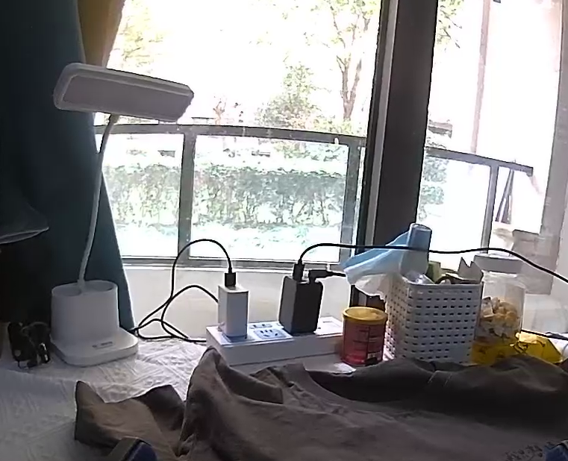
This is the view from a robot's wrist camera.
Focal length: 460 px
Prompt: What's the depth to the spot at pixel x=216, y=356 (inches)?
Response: The depth is 17.2 in.

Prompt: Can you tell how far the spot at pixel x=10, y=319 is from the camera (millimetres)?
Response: Depth: 529 mm.

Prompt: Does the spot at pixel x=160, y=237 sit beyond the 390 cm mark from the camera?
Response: no

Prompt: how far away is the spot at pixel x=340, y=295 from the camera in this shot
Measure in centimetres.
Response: Depth: 68.9 cm.

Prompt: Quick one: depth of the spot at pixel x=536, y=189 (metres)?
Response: About 2.085 m from the camera.

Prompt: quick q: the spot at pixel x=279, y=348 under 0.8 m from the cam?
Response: yes

